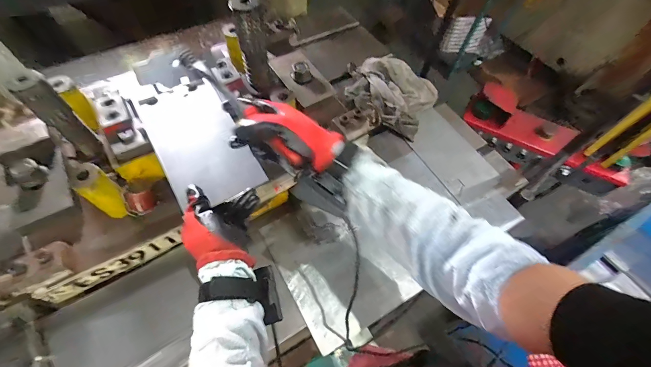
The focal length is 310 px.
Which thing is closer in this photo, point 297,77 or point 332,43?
point 297,77

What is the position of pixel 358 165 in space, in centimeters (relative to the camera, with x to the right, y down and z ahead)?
(4.0, -2.1, 36.7)

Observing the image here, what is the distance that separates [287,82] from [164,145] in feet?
0.902

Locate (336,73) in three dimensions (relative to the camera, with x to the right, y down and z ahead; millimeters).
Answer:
(31, -320, 890)

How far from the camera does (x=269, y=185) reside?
546 millimetres

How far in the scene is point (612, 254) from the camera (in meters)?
1.327

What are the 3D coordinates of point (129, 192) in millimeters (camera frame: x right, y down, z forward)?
(-297, 14, 463)

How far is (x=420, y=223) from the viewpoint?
34.4cm

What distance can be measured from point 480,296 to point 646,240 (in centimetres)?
152.0

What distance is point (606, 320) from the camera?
249mm

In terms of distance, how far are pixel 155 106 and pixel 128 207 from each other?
166 millimetres

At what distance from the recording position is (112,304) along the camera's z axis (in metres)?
0.447

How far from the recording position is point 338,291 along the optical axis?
59.3 cm

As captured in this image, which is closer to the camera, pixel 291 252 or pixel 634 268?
pixel 291 252

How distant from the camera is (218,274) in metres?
0.336

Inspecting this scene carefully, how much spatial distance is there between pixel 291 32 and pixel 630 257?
1645mm

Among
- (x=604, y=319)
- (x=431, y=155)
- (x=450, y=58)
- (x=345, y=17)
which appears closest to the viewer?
(x=604, y=319)

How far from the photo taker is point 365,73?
2.635ft

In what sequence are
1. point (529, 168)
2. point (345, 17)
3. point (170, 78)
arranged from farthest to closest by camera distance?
1. point (529, 168)
2. point (345, 17)
3. point (170, 78)

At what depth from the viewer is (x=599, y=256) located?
1.315 m

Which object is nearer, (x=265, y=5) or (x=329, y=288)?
(x=329, y=288)

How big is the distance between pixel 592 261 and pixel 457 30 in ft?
5.048

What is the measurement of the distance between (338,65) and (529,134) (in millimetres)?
758
